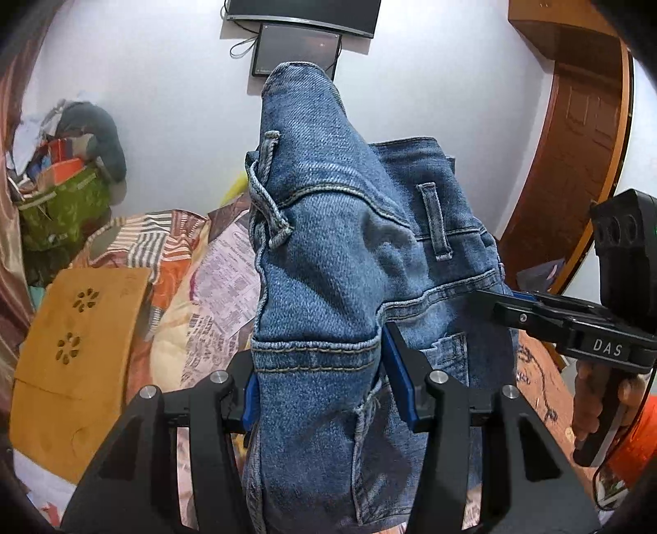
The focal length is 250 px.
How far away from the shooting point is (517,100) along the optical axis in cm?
126.7

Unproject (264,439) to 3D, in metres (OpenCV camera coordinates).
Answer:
(-0.023, 0.061, 0.070)

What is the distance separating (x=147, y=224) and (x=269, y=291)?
0.820 m

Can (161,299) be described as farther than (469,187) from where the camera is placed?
No

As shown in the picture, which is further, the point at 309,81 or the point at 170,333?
the point at 170,333

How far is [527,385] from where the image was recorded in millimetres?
325

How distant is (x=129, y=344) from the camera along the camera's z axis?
33.5 cm

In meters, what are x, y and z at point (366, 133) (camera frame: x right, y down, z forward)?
(0.207, -0.745, 1.284)

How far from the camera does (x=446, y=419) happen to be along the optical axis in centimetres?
5.7

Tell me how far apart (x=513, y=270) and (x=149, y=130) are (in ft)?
9.167

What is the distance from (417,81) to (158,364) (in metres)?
1.664

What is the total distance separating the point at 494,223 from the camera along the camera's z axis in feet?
6.706

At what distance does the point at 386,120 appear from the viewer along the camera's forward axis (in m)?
1.257

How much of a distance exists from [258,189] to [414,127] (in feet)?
5.143

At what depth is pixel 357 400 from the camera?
80mm

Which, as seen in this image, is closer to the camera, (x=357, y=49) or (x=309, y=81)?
(x=309, y=81)

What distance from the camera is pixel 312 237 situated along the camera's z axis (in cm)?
8.0

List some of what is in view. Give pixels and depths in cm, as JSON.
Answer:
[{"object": "jeans", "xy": [349, 255], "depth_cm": 8.3}]
